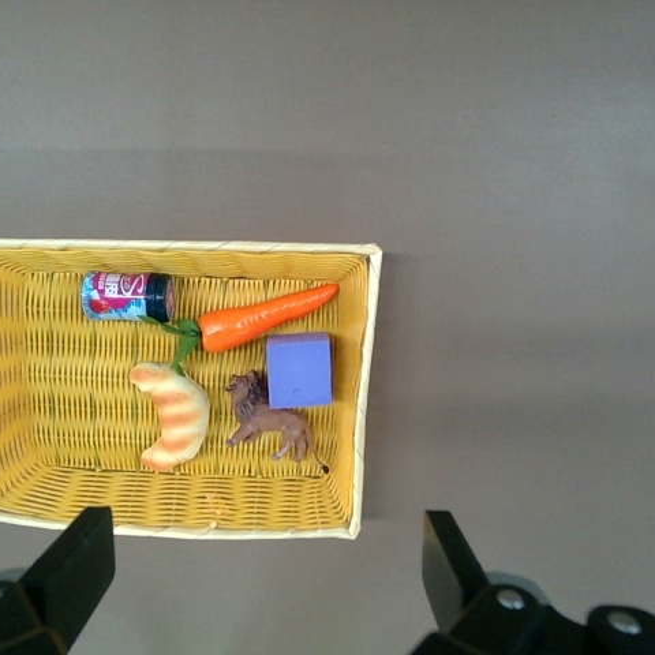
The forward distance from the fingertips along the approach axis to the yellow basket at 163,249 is 32 cm.
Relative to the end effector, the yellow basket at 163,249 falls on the left.
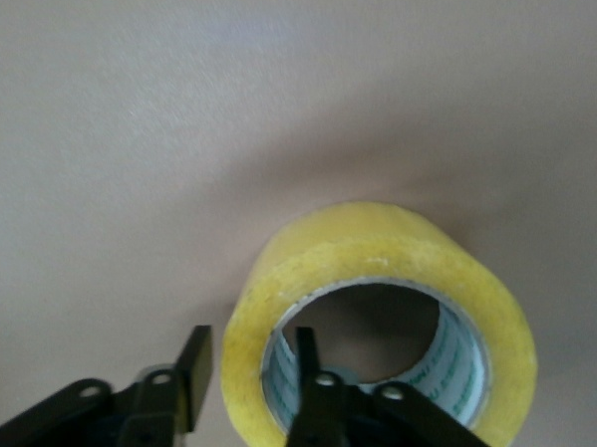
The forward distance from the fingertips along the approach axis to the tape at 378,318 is 2 cm.
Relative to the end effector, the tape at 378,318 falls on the right.
